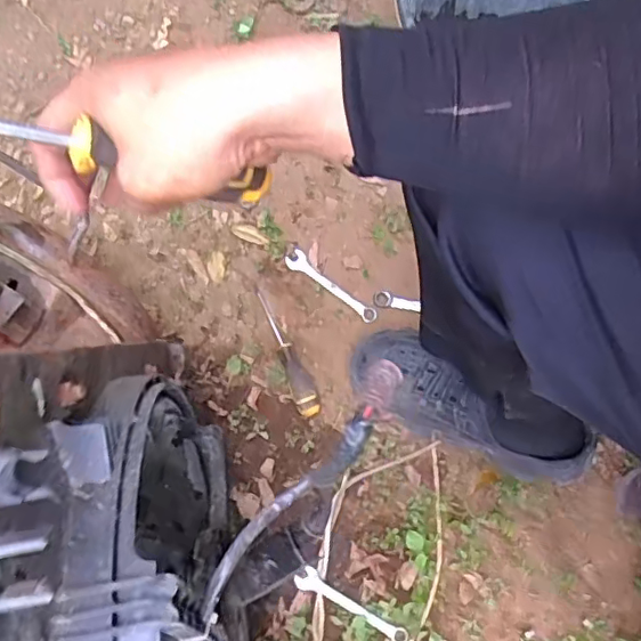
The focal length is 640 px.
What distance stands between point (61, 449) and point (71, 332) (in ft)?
0.84

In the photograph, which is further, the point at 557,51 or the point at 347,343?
the point at 347,343

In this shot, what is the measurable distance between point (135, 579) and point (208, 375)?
502mm

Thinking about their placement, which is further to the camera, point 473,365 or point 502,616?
point 502,616

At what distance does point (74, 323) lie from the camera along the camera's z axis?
57.6 cm

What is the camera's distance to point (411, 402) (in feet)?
2.43

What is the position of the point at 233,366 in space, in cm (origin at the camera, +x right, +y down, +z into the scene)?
(-10.7, 5.7, 79.3)

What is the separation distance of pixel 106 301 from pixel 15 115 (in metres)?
0.48

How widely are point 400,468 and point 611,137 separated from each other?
55.3 cm

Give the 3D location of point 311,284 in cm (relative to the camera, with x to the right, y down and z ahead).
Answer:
(-1.1, -4.7, 85.0)

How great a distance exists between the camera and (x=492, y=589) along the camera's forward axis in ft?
2.37

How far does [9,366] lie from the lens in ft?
0.94

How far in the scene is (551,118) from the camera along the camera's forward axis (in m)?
0.28

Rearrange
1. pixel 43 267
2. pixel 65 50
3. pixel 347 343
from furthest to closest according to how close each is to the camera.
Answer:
1. pixel 65 50
2. pixel 347 343
3. pixel 43 267

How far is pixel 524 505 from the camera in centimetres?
75.4

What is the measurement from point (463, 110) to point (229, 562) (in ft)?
0.91

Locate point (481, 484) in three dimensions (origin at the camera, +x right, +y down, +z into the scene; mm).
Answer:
(195, 198, 764)

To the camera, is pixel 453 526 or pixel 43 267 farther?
pixel 453 526

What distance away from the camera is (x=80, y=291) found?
566mm

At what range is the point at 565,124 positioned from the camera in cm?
28.4

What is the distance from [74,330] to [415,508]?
42.8 centimetres

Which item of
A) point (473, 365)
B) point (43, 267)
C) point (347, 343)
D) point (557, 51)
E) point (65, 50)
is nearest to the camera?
point (557, 51)

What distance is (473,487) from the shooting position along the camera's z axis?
30.02 inches
